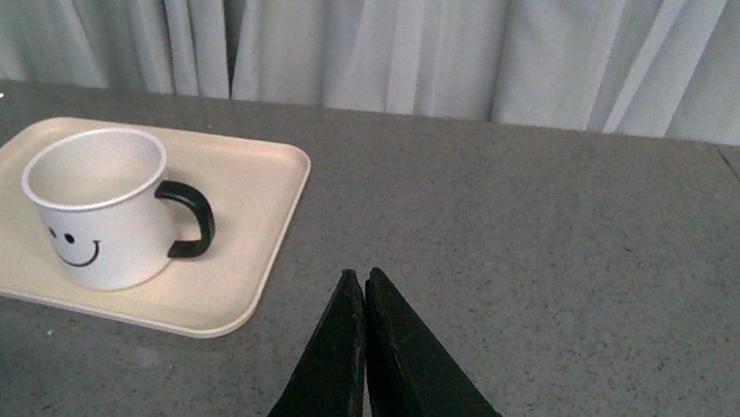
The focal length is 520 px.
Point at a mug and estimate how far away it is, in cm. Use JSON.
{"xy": [98, 186], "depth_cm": 40.9}
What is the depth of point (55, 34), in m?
0.64
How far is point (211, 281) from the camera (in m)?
0.39
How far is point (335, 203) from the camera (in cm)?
47.0
